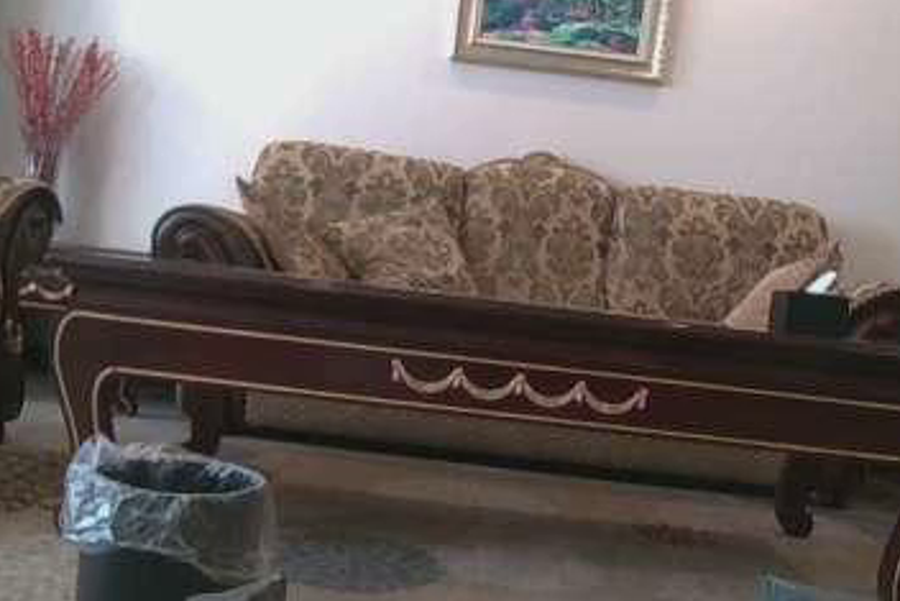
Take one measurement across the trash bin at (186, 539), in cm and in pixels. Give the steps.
True span ≈ 24.4 cm
Endpoints: (64, 538), (271, 540)
Apparent span = sqrt((271 - 64)^2 + (540 - 538)^2) = 207 px
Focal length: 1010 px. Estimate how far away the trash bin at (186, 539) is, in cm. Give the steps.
Distance from the camera = focal length * true span / apparent span = 1010 * 24.4 / 207 = 119.1 cm
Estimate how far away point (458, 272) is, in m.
3.38
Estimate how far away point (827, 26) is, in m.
3.76
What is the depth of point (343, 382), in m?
1.78
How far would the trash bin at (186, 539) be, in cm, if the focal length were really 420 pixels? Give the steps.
Distance from the camera = focal length * true span / apparent span = 420 * 24.4 / 207 = 49.5 cm
